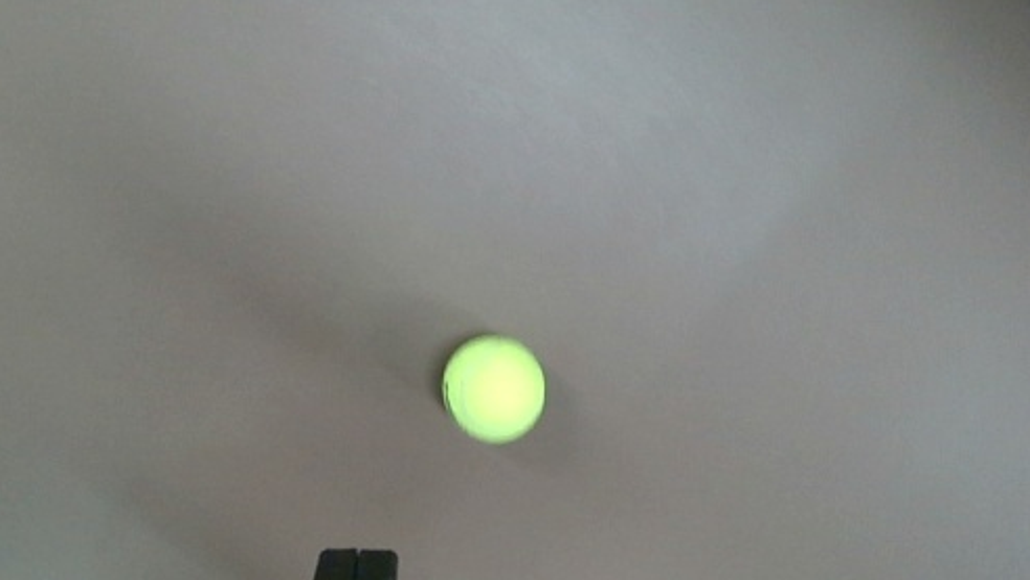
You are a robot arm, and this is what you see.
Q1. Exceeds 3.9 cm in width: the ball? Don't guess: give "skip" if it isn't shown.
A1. yes

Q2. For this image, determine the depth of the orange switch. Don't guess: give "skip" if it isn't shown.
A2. skip

